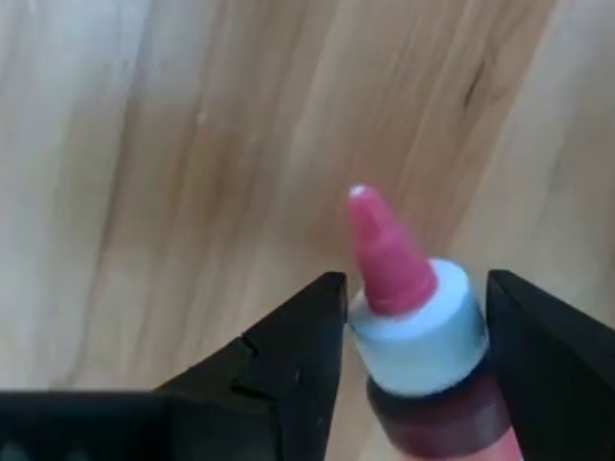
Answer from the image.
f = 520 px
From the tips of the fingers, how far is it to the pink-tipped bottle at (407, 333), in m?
That's about 0.01 metres.

